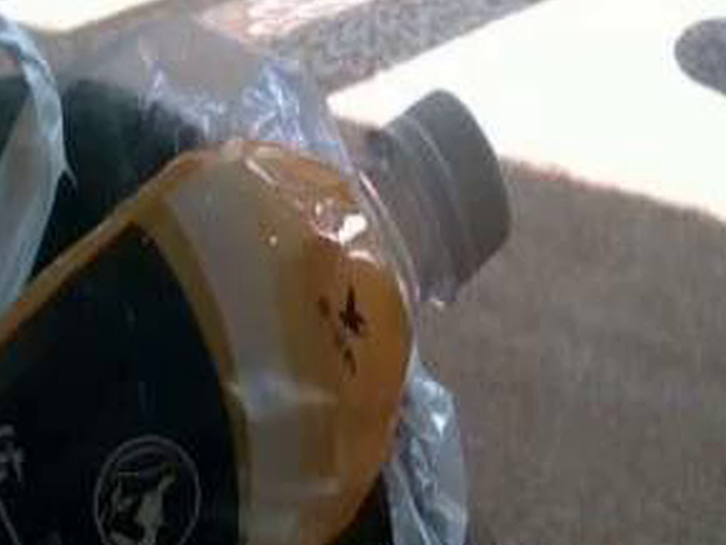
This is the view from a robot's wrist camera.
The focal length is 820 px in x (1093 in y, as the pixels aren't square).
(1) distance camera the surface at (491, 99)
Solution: 1067 mm
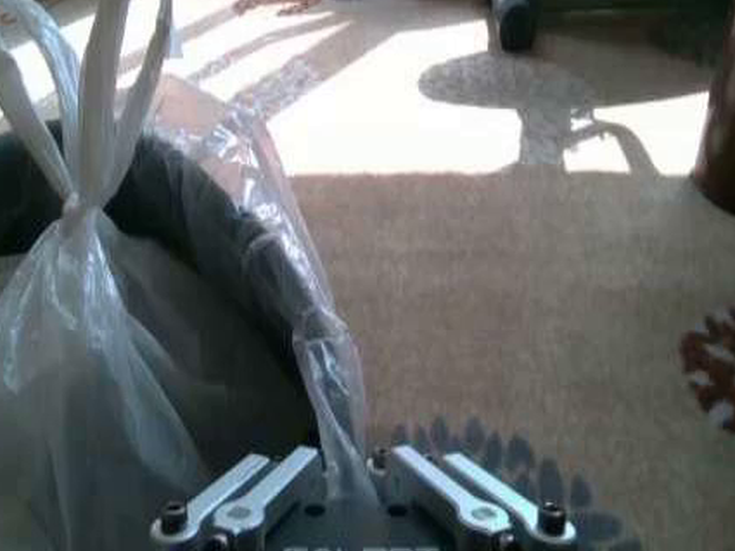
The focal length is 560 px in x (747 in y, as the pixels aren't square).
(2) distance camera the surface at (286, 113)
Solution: 1233 mm
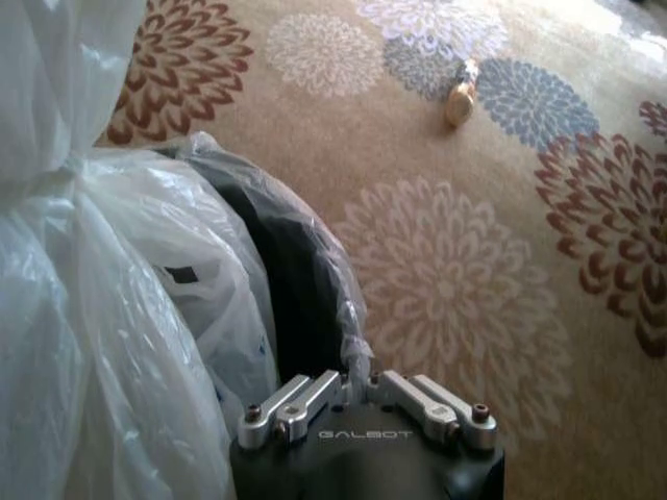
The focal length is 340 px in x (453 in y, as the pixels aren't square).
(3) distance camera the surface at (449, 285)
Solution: 599 mm
